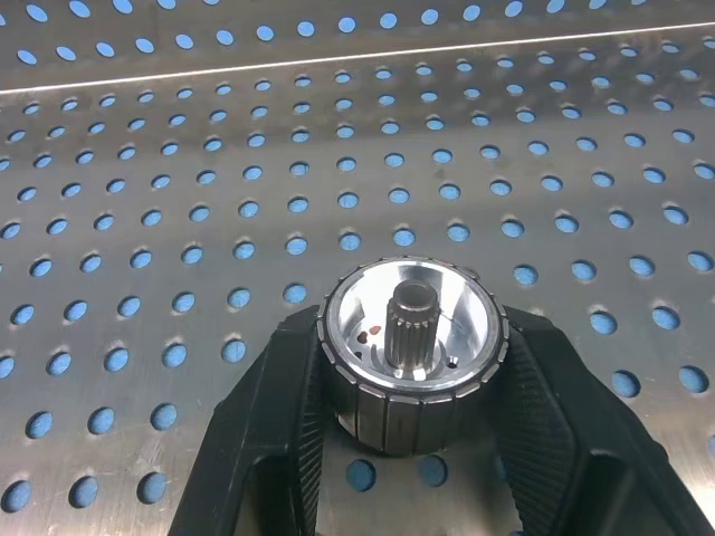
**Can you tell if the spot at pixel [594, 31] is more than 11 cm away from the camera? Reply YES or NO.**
YES.

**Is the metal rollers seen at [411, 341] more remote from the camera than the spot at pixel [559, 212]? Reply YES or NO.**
NO.

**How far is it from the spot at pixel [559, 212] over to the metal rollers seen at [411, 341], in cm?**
9.3

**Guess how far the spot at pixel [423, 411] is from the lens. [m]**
0.077

